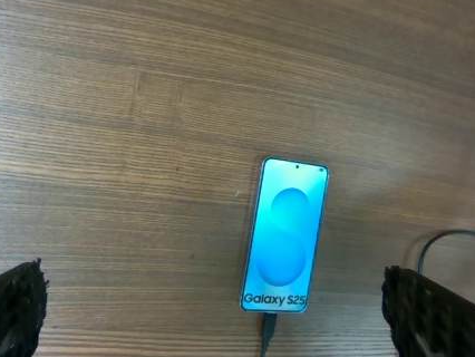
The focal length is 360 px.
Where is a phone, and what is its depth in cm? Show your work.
Pixel: (293, 180)
Edges: (272, 311), (296, 162)
Size in the image = √((296 − 272)² + (311 − 162)²) = 151 px
Actual size ≈ 14.4 cm
Depth = focal length × actual size / size in the image = 360 × 14.4 / 151 = 34.3 cm
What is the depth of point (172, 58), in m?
0.313
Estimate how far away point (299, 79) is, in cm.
34.9
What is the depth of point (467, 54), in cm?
41.0
